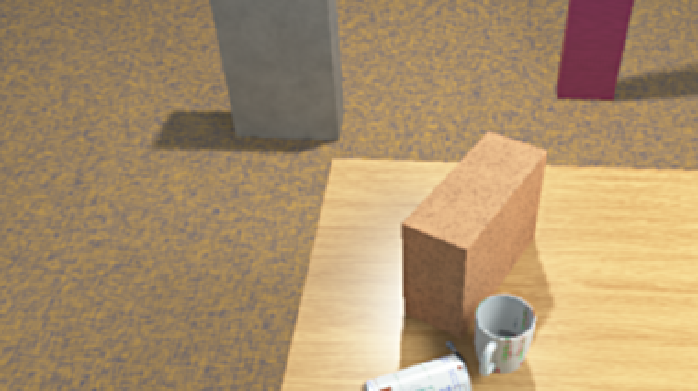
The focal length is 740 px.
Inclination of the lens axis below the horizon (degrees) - 39°
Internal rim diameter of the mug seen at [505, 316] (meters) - 0.07 m
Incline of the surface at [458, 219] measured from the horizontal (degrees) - 0°
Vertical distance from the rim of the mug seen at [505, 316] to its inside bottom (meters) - 0.07 m
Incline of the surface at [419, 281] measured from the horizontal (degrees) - 90°
